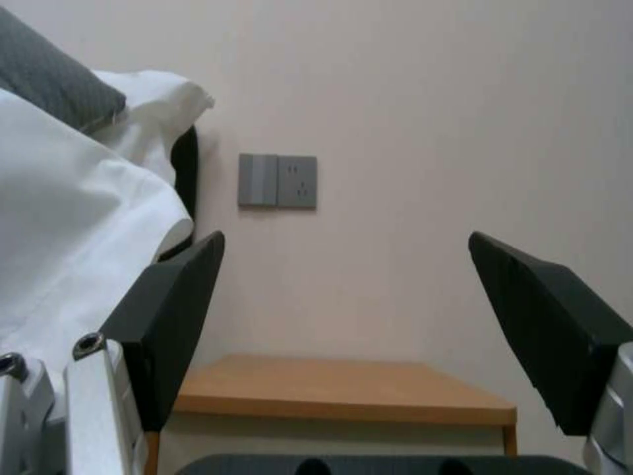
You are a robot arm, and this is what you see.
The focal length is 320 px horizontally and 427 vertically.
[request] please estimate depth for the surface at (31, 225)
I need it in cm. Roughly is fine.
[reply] ~12 centimeters
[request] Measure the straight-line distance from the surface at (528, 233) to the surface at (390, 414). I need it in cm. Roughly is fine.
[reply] ~59 centimeters
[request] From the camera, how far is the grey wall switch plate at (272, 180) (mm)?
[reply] ~731 millimeters
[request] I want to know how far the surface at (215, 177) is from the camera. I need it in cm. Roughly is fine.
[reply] ~73 centimeters
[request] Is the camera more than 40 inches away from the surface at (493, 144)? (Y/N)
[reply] N
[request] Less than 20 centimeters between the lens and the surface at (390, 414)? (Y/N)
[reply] N
